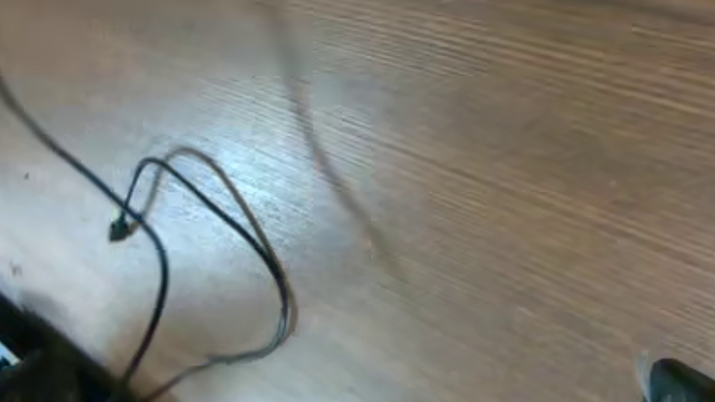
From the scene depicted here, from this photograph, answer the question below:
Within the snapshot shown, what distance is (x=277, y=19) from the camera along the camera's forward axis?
25.0cm

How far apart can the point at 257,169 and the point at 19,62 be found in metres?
0.226

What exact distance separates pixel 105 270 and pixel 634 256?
1.090 feet

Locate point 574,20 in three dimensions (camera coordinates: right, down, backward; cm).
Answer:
(6.8, -5.7, -18.0)

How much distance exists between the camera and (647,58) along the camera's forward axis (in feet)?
0.562

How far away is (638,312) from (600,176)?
1.86 inches

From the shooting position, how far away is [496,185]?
21.2 centimetres

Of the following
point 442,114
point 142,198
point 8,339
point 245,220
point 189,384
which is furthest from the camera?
point 8,339

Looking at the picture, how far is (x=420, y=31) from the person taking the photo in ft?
0.696

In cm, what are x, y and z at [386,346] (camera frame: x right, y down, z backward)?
(1.3, 6.5, -26.6)

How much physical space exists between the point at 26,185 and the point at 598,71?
0.409 m

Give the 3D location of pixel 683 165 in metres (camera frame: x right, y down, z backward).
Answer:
(0.098, -0.011, -0.174)

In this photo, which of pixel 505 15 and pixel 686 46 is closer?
pixel 686 46

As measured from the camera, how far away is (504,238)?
217mm

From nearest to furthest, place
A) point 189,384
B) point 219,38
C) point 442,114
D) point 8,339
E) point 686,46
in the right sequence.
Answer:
point 686,46
point 442,114
point 219,38
point 189,384
point 8,339

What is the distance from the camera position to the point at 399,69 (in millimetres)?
223

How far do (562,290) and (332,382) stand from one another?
0.438 feet

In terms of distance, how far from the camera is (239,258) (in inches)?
12.18

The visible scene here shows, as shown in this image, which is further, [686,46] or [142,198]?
[142,198]

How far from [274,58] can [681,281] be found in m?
0.180

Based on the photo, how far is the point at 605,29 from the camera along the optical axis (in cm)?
17.6

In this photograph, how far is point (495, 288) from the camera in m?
0.225
